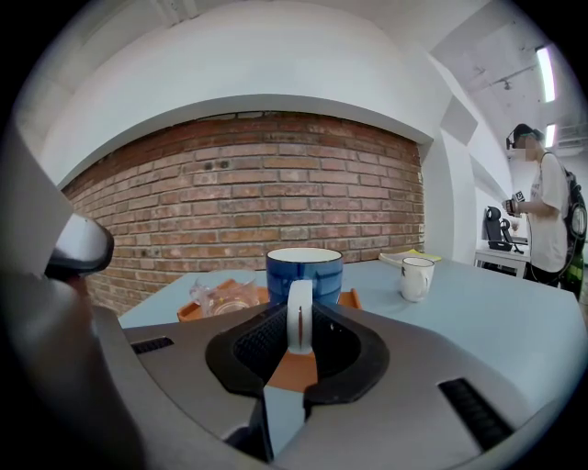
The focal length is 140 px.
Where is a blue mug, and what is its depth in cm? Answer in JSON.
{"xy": [287, 264], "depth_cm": 11.5}
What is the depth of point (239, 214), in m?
0.513
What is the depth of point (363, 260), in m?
0.610
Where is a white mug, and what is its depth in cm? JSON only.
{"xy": [417, 270], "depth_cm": 24.4}
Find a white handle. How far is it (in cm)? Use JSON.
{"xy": [299, 320], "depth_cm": 9.1}
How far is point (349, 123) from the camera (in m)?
0.545
